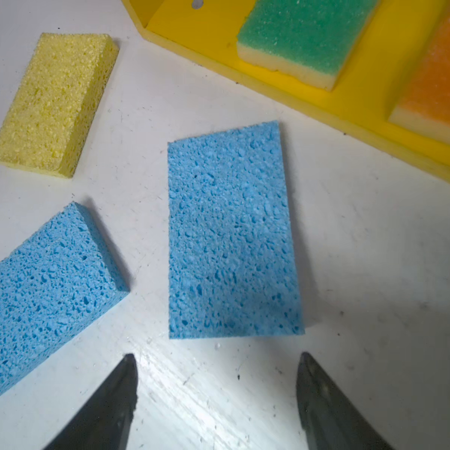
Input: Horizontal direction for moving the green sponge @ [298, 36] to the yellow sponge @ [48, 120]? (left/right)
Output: left
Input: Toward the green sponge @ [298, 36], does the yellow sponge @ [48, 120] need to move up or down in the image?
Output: up
